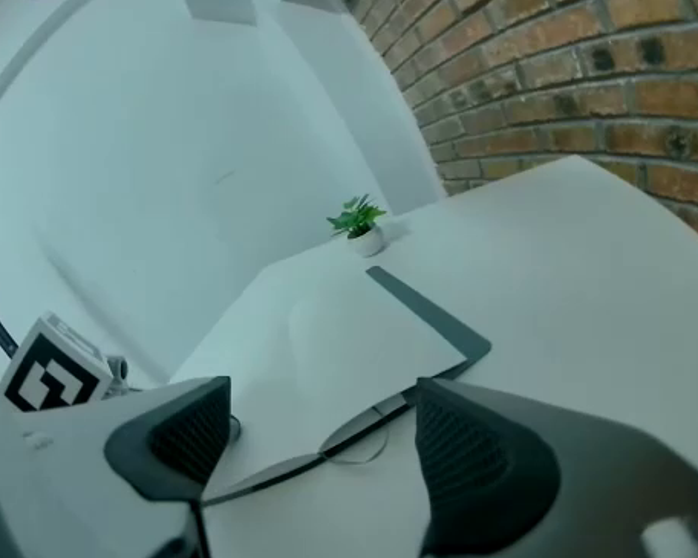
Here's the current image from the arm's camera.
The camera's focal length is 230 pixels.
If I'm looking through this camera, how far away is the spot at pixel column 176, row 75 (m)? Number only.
0.456
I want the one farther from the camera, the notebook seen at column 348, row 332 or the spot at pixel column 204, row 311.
spot at pixel column 204, row 311
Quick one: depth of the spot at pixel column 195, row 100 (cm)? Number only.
51.2
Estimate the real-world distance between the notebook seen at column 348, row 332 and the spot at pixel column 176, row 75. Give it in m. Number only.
0.930
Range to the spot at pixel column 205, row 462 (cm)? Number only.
5.9
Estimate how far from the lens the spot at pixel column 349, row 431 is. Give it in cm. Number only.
16.1
